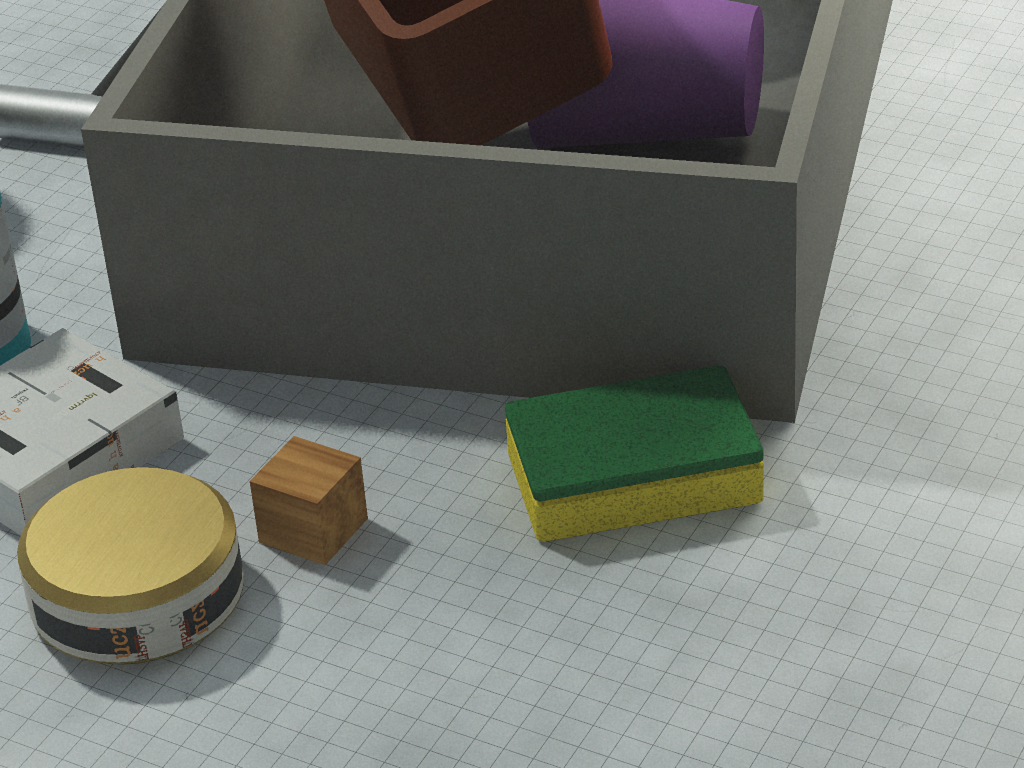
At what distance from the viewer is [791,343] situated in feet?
3.552

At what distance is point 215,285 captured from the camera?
3.719ft

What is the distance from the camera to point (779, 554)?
1.041 metres

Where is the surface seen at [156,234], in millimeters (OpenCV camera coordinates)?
(-152, -64, 1124)

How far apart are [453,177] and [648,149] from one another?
0.229 m

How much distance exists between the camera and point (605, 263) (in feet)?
3.542

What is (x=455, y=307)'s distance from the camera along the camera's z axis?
3.645 feet

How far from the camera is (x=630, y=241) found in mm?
1070

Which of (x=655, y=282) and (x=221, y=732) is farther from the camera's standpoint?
(x=655, y=282)

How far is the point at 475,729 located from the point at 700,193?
0.234 meters

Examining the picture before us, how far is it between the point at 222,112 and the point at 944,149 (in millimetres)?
346

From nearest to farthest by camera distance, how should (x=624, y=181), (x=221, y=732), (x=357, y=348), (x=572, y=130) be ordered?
(x=221, y=732) < (x=624, y=181) < (x=357, y=348) < (x=572, y=130)

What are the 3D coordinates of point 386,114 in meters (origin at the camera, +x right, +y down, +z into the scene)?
(-0.063, -0.135, 1.319)

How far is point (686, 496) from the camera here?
41.50 inches

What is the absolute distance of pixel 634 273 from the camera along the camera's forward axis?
1.079 m

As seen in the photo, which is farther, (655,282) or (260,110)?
(260,110)

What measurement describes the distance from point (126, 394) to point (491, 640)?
8.02 inches
